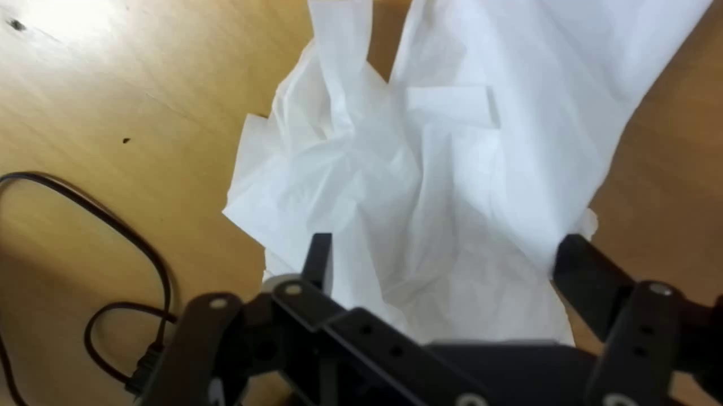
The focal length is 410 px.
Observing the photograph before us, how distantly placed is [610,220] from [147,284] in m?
0.269

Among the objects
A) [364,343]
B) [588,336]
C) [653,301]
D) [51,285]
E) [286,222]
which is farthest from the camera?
[51,285]

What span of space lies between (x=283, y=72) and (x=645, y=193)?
18.7 cm

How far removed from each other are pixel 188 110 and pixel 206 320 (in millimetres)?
148

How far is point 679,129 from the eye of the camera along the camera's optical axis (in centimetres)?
19.1

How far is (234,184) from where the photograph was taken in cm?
21.5

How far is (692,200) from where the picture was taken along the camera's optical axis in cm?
20.3

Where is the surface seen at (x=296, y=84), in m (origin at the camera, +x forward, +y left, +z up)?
(0.191, 0.031, 0.055)

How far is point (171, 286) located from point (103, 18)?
0.503 feet

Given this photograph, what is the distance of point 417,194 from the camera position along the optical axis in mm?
190

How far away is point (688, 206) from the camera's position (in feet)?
0.670

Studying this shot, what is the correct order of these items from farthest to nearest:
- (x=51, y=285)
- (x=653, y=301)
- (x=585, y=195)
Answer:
(x=51, y=285)
(x=585, y=195)
(x=653, y=301)

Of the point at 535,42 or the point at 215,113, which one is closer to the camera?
the point at 535,42

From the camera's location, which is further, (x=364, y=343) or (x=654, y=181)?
(x=654, y=181)

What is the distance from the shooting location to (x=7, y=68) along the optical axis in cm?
21.8

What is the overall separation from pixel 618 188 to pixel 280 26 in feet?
0.597

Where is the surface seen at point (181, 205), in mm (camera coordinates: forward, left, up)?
(237, 104, 0)

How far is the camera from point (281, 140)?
0.668 feet

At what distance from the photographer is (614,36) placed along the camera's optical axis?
0.158 meters

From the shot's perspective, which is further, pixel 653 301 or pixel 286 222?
pixel 286 222

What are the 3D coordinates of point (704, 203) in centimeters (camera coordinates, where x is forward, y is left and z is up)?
(20.3, -16.6, 0.0)

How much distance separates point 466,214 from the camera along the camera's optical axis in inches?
7.53

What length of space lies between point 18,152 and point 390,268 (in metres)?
0.221
